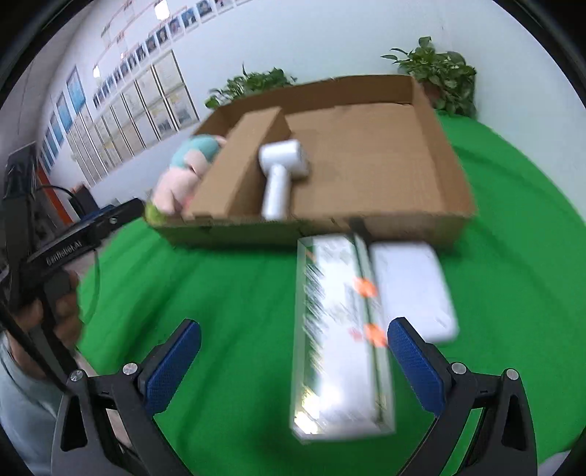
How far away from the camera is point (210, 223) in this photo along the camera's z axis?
24.4 centimetres

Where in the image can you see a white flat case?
(410,286)

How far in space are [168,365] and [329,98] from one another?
0.463 m

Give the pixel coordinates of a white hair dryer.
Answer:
(278, 176)

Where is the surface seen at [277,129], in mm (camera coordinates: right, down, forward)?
(-32, -207, 335)

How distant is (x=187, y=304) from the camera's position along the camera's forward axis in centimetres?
23.3

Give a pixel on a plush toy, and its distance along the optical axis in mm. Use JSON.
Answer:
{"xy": [180, 172], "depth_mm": 302}

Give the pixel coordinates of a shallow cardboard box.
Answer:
[432, 161]

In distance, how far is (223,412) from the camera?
14.5 centimetres

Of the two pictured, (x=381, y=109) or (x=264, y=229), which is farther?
(x=381, y=109)

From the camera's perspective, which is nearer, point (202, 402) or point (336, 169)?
point (202, 402)

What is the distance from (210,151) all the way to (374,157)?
0.861 feet

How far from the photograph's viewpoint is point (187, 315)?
222 millimetres

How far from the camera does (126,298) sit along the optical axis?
0.893 feet

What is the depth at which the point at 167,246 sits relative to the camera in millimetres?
337

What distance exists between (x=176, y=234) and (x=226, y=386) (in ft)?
0.709

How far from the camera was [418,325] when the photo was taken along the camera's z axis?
14.9 centimetres

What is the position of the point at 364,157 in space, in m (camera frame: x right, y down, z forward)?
(0.096, -0.137, 0.292)

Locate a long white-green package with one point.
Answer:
[337,337]

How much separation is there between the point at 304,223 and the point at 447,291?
0.146 m

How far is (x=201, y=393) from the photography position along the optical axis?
0.159m

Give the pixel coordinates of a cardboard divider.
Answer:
[238,168]

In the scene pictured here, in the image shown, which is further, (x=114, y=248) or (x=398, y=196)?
(x=114, y=248)
